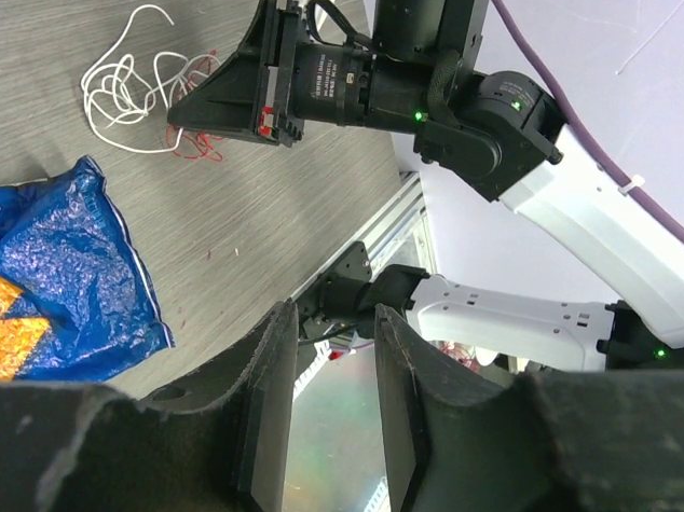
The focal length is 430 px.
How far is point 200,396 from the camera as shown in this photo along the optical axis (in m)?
0.066

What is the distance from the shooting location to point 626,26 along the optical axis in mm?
497

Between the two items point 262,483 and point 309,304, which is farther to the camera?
point 309,304

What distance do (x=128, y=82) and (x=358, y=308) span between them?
0.331 meters

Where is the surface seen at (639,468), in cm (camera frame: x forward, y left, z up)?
(3.0, -2.1, -1.5)

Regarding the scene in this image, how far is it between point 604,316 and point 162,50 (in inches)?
18.20

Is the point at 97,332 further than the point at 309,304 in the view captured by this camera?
No

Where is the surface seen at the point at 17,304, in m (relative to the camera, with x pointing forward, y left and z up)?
(0.283, 0.219, -0.033)

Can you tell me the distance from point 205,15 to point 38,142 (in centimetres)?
19.4

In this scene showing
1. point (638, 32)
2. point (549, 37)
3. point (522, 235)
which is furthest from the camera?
point (522, 235)

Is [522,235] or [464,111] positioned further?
[522,235]

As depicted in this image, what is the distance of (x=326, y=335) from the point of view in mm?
524

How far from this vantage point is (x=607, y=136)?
0.570m

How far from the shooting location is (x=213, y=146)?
1.374 ft

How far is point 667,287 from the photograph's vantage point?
11.54 inches

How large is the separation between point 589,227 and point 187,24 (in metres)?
0.379

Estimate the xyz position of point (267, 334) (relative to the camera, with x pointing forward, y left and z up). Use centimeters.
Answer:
(10.7, 1.9, -2.0)

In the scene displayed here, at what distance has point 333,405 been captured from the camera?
2.077 ft

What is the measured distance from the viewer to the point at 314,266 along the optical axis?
22.27 inches

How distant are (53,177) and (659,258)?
17.18 inches

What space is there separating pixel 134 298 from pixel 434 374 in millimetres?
323

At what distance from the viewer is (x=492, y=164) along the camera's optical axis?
0.279m

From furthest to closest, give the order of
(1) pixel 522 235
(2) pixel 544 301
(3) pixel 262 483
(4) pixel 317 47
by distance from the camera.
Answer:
(1) pixel 522 235 → (2) pixel 544 301 → (4) pixel 317 47 → (3) pixel 262 483
